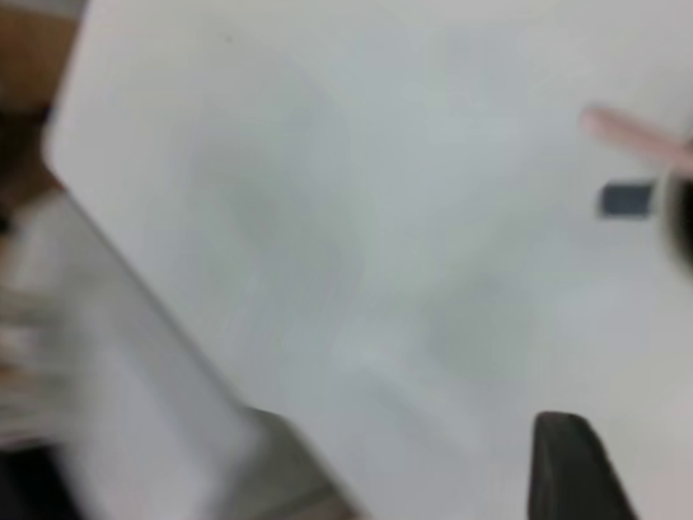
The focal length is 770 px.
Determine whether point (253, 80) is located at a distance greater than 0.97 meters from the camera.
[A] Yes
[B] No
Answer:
B
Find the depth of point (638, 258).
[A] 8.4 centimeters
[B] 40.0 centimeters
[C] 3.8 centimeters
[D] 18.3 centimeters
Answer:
B
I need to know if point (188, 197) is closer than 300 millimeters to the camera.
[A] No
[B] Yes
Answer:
A
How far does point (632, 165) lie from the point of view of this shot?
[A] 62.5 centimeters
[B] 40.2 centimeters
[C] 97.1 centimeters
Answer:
B
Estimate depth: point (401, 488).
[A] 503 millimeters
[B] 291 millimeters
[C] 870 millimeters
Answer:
A
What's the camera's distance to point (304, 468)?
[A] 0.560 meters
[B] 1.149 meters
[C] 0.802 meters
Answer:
A
